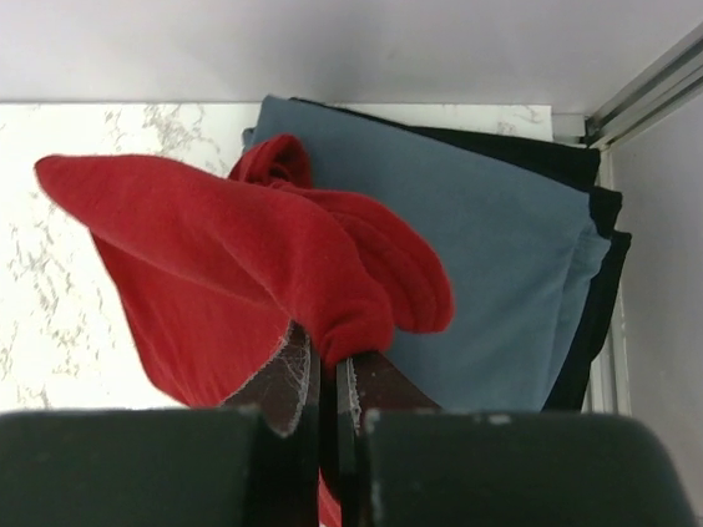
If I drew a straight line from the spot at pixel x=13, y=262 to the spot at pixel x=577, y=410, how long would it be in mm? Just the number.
485
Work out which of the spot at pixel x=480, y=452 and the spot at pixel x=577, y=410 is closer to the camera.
spot at pixel x=480, y=452
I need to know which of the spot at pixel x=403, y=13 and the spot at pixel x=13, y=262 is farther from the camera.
spot at pixel x=13, y=262
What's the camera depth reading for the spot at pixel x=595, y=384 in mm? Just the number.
453
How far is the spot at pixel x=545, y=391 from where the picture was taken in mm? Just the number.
335
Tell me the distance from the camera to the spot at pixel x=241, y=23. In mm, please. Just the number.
333
